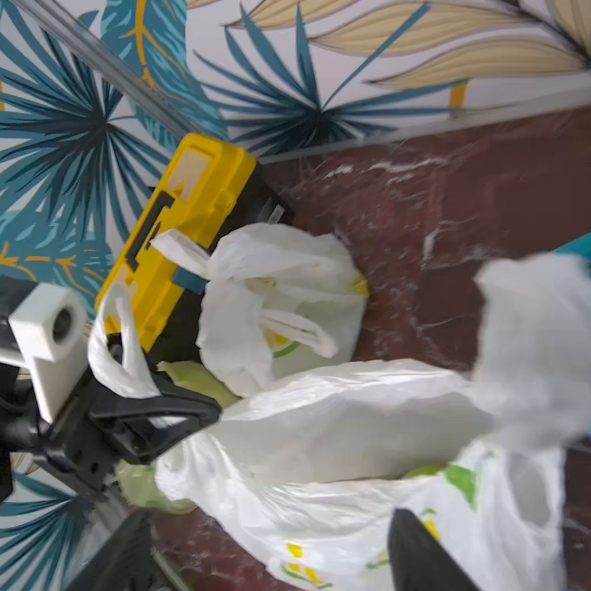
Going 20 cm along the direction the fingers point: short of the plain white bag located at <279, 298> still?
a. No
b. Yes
b
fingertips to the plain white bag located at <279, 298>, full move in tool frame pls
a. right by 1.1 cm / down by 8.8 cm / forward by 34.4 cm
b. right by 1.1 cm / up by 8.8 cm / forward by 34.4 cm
a
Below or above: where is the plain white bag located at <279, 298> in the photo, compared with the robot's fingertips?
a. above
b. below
a
